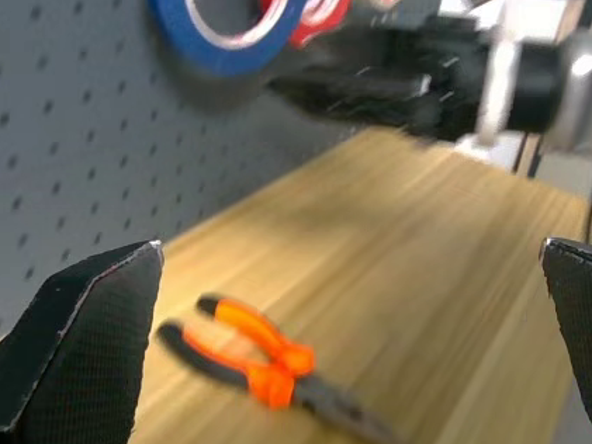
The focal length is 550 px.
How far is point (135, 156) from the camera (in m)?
0.358
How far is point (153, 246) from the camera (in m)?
0.097
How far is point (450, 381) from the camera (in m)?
0.346
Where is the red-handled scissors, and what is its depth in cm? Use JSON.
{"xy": [284, 381], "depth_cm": 30.9}
